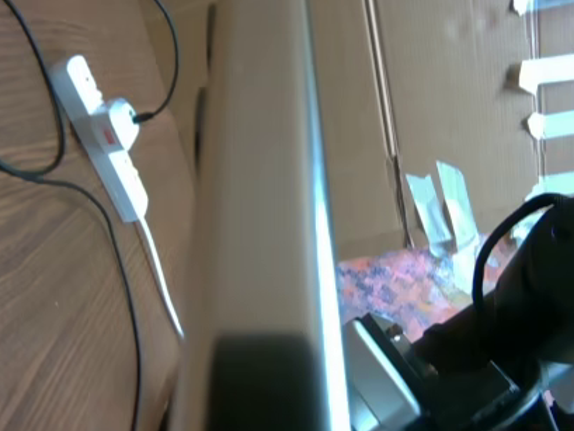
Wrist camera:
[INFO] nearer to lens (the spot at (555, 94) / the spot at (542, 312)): spot at (542, 312)
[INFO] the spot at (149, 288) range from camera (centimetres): 61.4
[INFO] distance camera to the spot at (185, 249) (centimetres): 82.2
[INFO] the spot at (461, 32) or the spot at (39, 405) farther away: spot at (461, 32)
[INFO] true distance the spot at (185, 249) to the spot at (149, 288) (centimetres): 21.2
